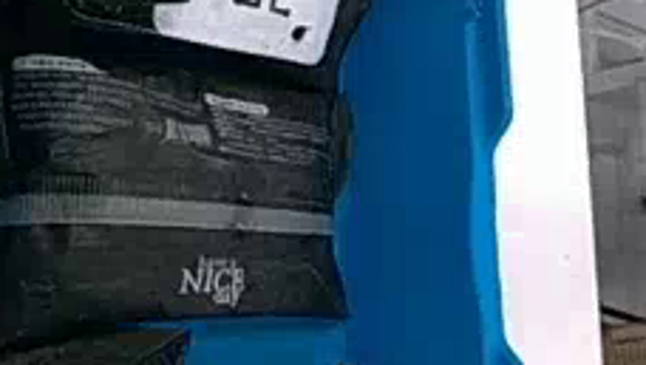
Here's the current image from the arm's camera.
(1) Compute the depth of the surface at (386, 111) in camera coordinates. In millimeters, please. Roughly is fine.
Solution: 250 millimetres.
(2) Could you work out the distance between the surface at (103, 224) and the surface at (449, 24) in millimeters? Roughly is fine.
Solution: 139 millimetres.
(3) From this vantage point, how far off is the surface at (514, 49) in millimeters? Roughly is fine.
Solution: 356 millimetres.
(4) Which object lies further away from the lens, the surface at (562, 222) or the surface at (449, 24)?
Solution: The surface at (562, 222).
(5) Estimate the camera's range to the surface at (570, 38). In millimeters, please. Roughly is fine.
Solution: 394 millimetres.
